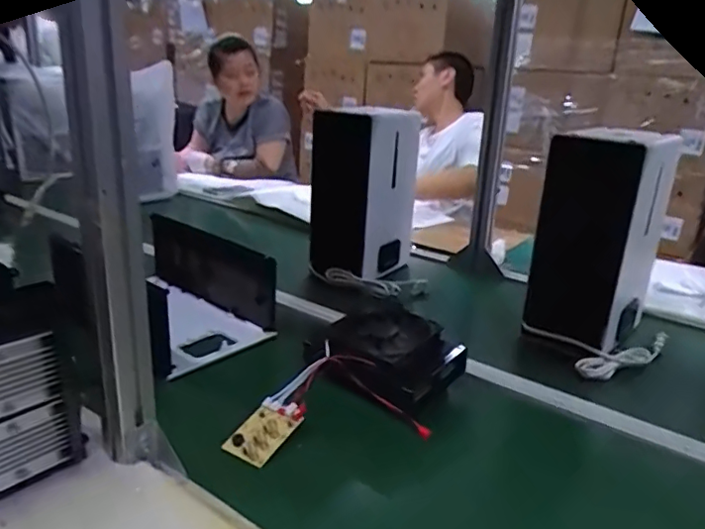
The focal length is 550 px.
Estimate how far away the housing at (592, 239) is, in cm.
90.9
